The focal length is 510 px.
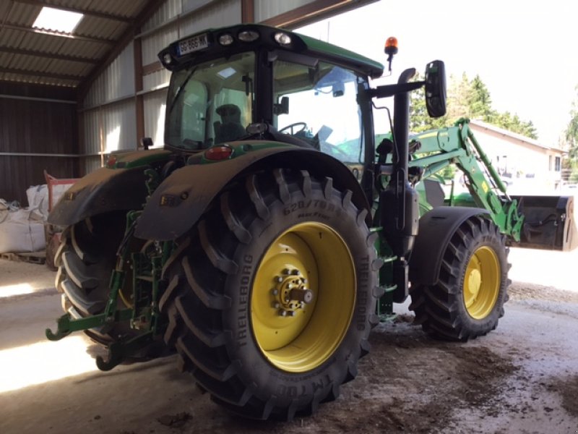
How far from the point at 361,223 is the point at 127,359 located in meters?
1.74

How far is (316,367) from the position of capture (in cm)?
298

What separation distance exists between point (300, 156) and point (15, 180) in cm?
1935

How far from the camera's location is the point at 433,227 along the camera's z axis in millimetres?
4230

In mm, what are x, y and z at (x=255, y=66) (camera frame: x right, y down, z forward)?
(-213, -954, 3230)

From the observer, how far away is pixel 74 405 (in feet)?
10.5

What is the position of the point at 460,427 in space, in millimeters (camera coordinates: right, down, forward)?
(957, 1175, 2844)

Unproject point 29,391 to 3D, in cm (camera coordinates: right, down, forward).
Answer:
(-176, 118, 345)

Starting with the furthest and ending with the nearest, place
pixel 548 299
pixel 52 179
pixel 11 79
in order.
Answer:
pixel 11 79
pixel 52 179
pixel 548 299

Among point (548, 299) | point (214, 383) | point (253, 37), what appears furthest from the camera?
point (548, 299)

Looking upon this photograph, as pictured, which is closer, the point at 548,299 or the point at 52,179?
the point at 548,299

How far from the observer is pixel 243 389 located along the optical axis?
259cm

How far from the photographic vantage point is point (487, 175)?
6.21 m

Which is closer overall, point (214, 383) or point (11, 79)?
point (214, 383)

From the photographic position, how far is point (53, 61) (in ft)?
60.3

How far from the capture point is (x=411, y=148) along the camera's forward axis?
15.6 feet

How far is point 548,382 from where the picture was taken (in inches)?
137

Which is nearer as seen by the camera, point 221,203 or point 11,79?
point 221,203

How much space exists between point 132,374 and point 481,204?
4322 mm

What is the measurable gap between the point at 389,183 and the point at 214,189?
1992 mm

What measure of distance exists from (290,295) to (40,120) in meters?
20.0

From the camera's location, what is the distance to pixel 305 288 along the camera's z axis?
312 cm

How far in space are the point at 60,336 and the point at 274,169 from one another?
5.35ft
